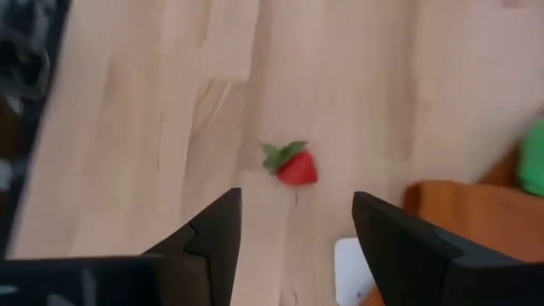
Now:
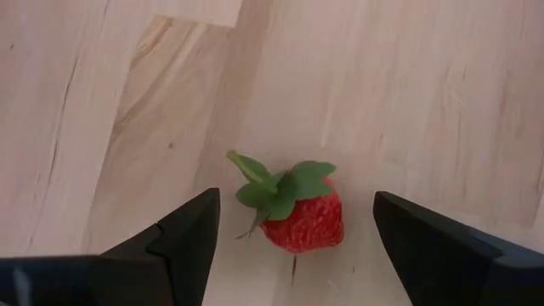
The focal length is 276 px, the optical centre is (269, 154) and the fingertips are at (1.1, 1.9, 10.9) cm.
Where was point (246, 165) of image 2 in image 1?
[267, 146]
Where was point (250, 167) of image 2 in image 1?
[267, 149]
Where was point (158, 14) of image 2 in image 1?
[206, 77]
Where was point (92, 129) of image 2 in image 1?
[178, 141]
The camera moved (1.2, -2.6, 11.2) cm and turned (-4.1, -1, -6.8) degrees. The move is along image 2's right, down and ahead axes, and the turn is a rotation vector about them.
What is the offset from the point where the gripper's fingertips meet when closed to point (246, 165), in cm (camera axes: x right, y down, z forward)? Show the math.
In image 1: (267, 146)
Lens distortion: small
With the camera's turn undone = (267, 146) rotated by (4.1, 1, 6.8) degrees = (274, 126)
Shift in y = 126 - 165 = -39 px
Pixels from centre = 126 - 154 = -28 px
Depth = (focal length · move down - pixels from centre · move ahead) / shift = (276 · (-2.6) - (-28) · 11.2) / (-39) = (-717.6 - (-313.6)) / (-39) = -404 / (-39) = 10.4 cm
Right of the camera = (x - centre x) · depth / focal length = (246 - 269) · 10.4 / 276 = -0.9 cm
Down from the camera = (y - centre y) · depth / focal length = (165 - 154) · 10.4 / 276 = 0.4 cm
Offset = (right, down, depth) - fingertips = (-0.9, 0.4, 10.4) - (1.1, 1.9, 10.9) = (-2.0, -1.5, -0.5) cm
Between the fingers? maybe
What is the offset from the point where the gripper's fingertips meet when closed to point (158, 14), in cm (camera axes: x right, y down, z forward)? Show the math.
In image 1: (206, 77)
Lens distortion: small
With the camera's turn undone = (206, 77) rotated by (4.1, 1, 6.8) degrees = (221, 49)
Shift in x = 221 - 158 = 63 px
Pixels from centre = 221 - 269 = -48 px
Depth = (focal length · move right - pixels from centre · move ahead) / shift = (276 · 1.2 - (-48) · 11.2) / 63 = (331.2 - (-537.6)) / 63 = 868.8 / 63 = 13.8 cm
Right of the camera = (x - centre x) · depth / focal length = (158 - 269) · 13.8 / 276 = -5.6 cm
Down from the camera = (y - centre y) · depth / focal length = (14 - 154) · 13.8 / 276 = -7.0 cm
Offset = (right, down, depth) - fingertips = (-5.6, -7.0, 13.8) - (1.1, 1.9, 10.9) = (-6.7, -8.9, 2.9) cm
Between the fingers? no
